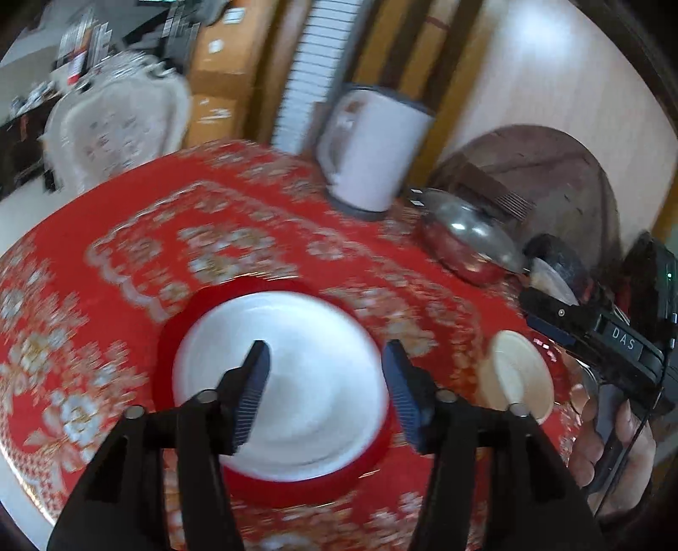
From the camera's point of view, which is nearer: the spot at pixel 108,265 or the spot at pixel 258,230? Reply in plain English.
Comparing how far the spot at pixel 108,265 and the spot at pixel 258,230 are from the camera, the nearer is the spot at pixel 108,265.

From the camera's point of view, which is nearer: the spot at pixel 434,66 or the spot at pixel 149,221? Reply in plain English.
Comparing how far the spot at pixel 434,66 and the spot at pixel 149,221 are from the camera, the nearer is the spot at pixel 149,221.

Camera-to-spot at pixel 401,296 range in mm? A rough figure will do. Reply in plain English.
From the viewpoint of this photo, the spot at pixel 401,296 is 367 mm away.

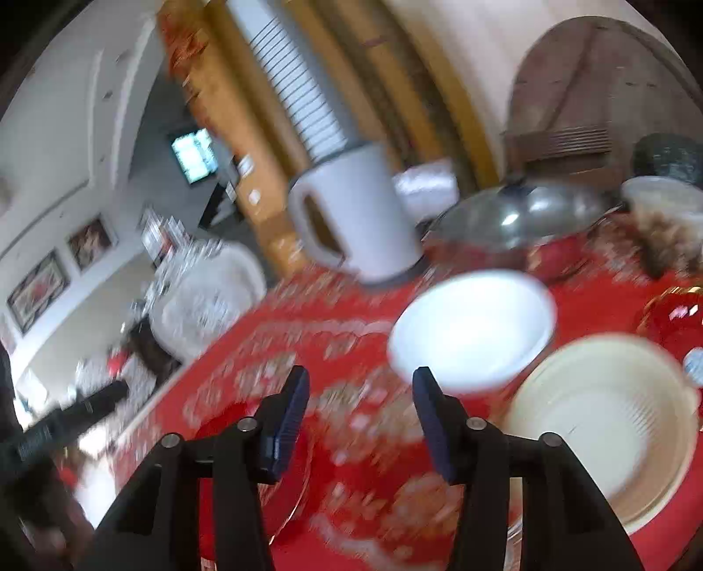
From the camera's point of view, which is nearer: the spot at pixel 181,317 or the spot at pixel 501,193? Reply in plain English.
Comparing how far the spot at pixel 181,317 and the spot at pixel 501,193 are from the camera, the nearer is the spot at pixel 501,193.

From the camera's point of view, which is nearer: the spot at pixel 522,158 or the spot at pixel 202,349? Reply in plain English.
Comparing how far the spot at pixel 522,158 and the spot at pixel 202,349 are from the camera, the nearer is the spot at pixel 522,158.

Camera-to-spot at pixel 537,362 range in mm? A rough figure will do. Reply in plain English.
From the viewpoint of this photo, the spot at pixel 537,362 is 215 mm away.

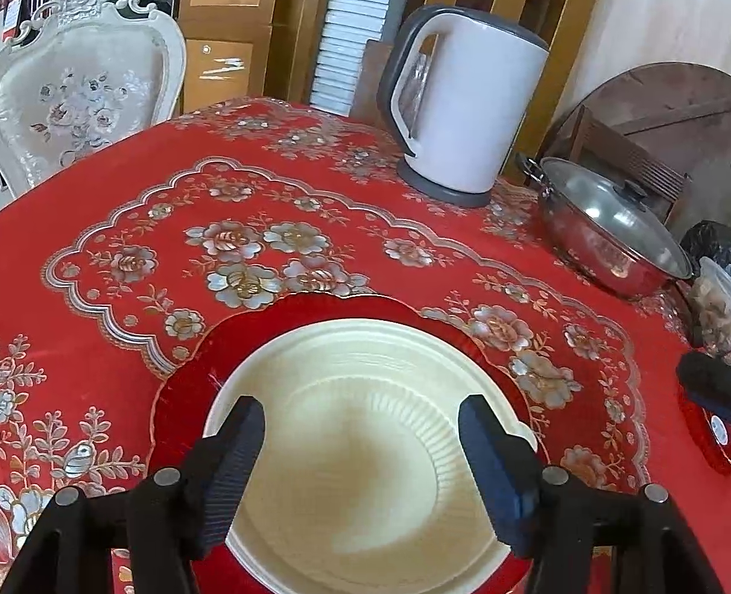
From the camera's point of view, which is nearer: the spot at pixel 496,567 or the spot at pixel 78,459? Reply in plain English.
Comparing how far the spot at pixel 496,567 and the spot at pixel 78,459 are from the camera, the nearer is the spot at pixel 496,567.

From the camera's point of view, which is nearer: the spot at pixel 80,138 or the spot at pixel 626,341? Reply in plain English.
Comparing how far the spot at pixel 80,138 and the spot at pixel 626,341 are from the camera, the nearer is the spot at pixel 626,341.

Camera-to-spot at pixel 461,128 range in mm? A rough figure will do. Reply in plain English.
From the viewpoint of this photo, the spot at pixel 461,128 is 409 mm away.

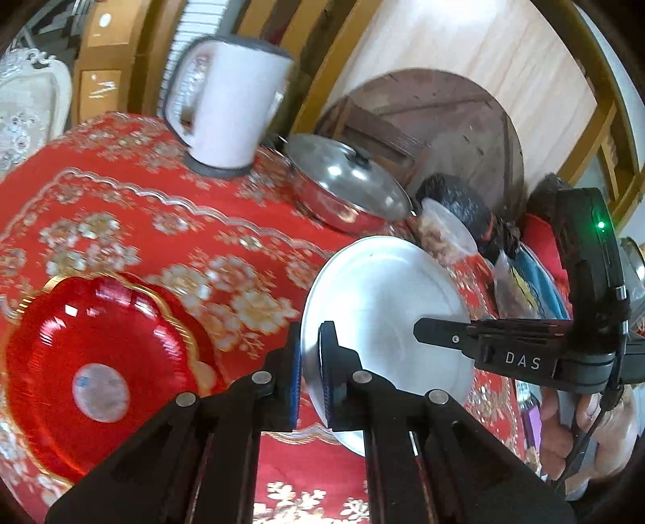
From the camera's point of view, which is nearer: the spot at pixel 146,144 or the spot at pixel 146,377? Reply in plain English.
Comparing how far the spot at pixel 146,144 and the spot at pixel 146,377 are from the camera, the nearer is the spot at pixel 146,377.

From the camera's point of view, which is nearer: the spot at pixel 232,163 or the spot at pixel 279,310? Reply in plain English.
Comparing how far the spot at pixel 232,163 and the spot at pixel 279,310 are from the camera, the nearer is the spot at pixel 279,310.

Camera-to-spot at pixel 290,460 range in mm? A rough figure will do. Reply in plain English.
From the viewpoint of this photo, the spot at pixel 290,460 is 183 mm away.

